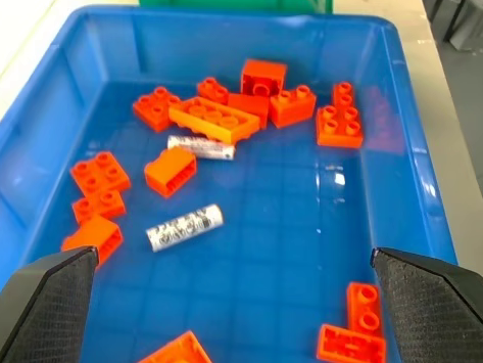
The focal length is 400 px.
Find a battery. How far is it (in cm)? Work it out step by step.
Position in the image: (203, 220)
Edge pixels: (150, 241), (221, 212)
Apparent size = sqrt((221 - 150)**2 + (241 - 212)**2) = 77 px
Actual size ~ 4.5 cm
Depth = focal length * actual size / apparent size = 400 * 4.5 / 77 = 23.4 cm
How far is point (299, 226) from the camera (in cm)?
24.6
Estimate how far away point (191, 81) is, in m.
0.320
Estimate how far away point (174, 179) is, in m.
0.263
